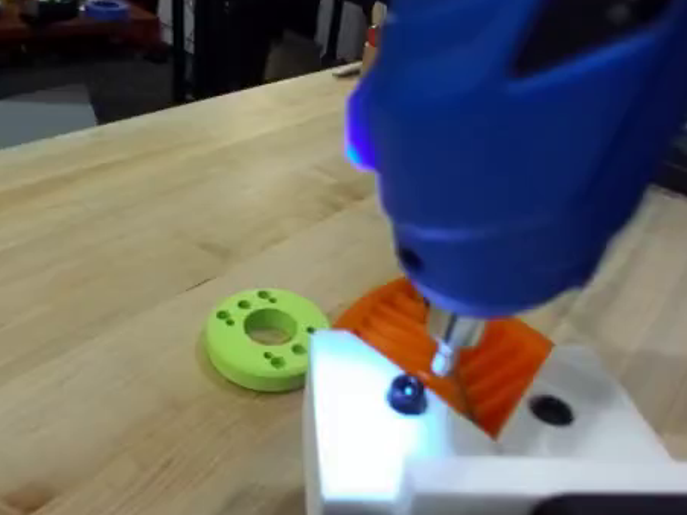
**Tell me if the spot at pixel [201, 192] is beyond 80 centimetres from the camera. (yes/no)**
No

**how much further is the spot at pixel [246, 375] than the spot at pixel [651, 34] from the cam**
About 24.7 centimetres

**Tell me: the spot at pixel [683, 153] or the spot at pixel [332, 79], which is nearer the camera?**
The spot at pixel [683, 153]

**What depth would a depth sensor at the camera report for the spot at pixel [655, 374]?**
About 40.3 centimetres

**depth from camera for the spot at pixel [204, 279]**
About 39.8 centimetres

